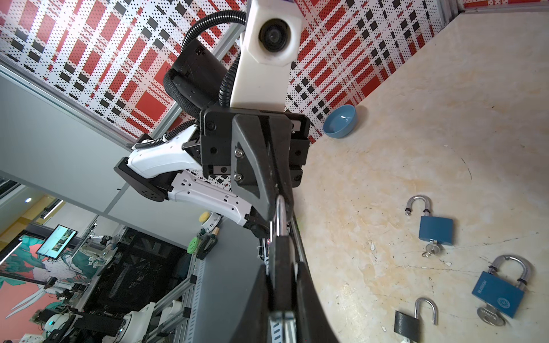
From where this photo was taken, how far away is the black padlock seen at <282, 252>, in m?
0.087 meters
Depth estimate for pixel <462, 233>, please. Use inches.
12.2 inches
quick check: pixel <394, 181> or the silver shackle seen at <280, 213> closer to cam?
The silver shackle seen at <280, 213>
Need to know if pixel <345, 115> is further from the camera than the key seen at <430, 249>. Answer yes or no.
Yes
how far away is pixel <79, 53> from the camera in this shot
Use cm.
53.5 centimeters
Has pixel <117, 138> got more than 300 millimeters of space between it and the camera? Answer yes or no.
Yes
